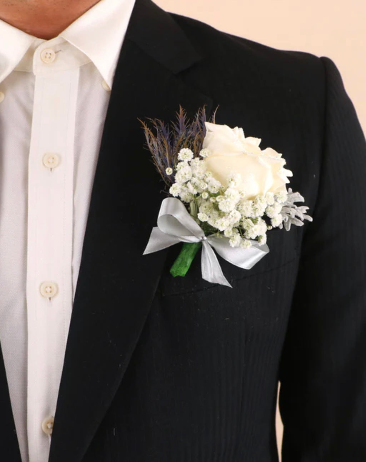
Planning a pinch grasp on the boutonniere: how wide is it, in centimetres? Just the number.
11.2
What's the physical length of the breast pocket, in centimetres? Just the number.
10.1
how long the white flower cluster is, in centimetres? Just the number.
7.7
